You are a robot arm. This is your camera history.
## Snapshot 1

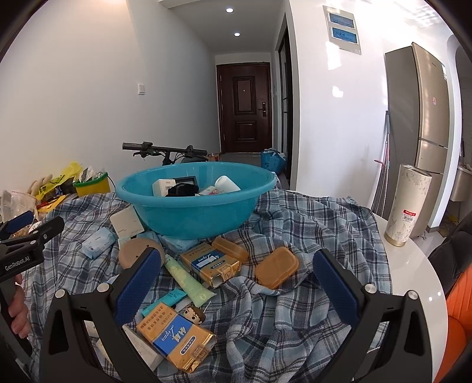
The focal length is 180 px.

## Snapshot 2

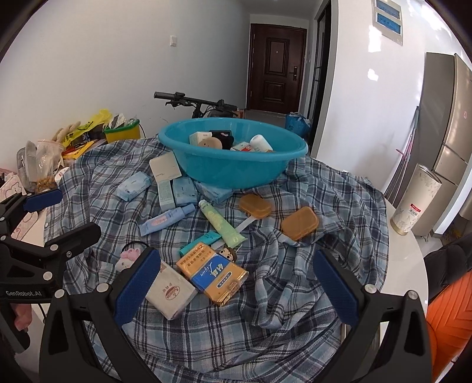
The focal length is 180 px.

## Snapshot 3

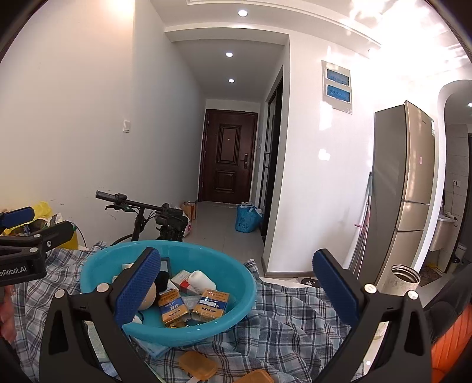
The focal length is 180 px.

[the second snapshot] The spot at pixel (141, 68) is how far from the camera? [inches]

About 33.0 inches.

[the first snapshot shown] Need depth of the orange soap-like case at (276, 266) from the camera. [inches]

About 9.3 inches.

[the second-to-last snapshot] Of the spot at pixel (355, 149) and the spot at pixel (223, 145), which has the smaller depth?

It's the spot at pixel (223, 145).

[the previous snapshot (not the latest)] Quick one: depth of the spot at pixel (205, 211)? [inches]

Somewhere near 12.9 inches.

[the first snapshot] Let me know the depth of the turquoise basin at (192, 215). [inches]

Its depth is about 10.5 inches.

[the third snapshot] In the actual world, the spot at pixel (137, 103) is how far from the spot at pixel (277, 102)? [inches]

About 72.1 inches apart.

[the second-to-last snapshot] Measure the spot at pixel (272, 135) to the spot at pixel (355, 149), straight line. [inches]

They're about 54.2 inches apart.

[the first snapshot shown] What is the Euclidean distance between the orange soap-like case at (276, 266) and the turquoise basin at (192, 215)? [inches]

The distance is about 5.6 inches.

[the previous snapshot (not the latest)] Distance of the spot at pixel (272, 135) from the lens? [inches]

Approximately 20.0 inches.

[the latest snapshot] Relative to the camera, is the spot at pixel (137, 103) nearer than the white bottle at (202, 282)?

no

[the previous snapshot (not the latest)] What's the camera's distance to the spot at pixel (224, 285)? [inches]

It's about 8.2 inches away.

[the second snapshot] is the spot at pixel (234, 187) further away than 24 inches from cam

no

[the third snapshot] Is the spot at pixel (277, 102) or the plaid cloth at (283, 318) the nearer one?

the plaid cloth at (283, 318)

